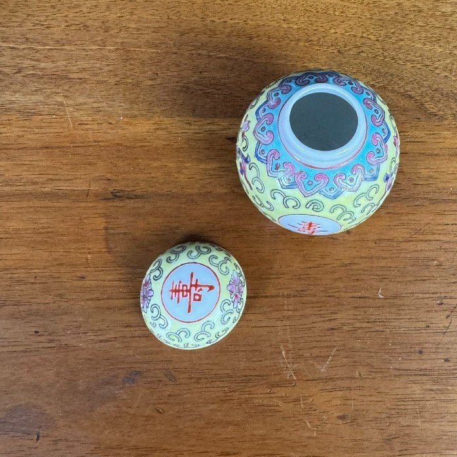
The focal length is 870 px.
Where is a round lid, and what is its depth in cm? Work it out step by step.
Location: (192, 294)
Edge pixels: (156, 336), (229, 254)
Size in the image = √((229 - 156)² + (336 - 254)²) = 110 px
Real size ≈ 6.4 cm
Distance from the camera = focal length × real size / size in the image = 870 × 6.4 / 110 = 50.6 cm
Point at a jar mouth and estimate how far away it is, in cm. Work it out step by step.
Location: (322, 126)
Edge pixels: (278, 117), (366, 133)
Size in the image = √((366 - 278)² + (133 - 117)²) = 89 px
Real size ≈ 4.8 cm
Distance from the camera = focal length × real size / size in the image = 870 × 4.8 / 89 = 46.9 cm
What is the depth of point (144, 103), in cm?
57.6
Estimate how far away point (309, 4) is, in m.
0.603
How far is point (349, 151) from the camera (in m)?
0.462
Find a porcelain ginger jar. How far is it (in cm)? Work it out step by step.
Location: (318, 152)
Edge pixels: (301, 232), (334, 73)
Size in the image = √((334 - 301)² + (232 - 73)²) = 162 px
Real size ≈ 8.9 cm
Distance from the camera = focal length × real size / size in the image = 870 × 8.9 / 162 = 47.8 cm
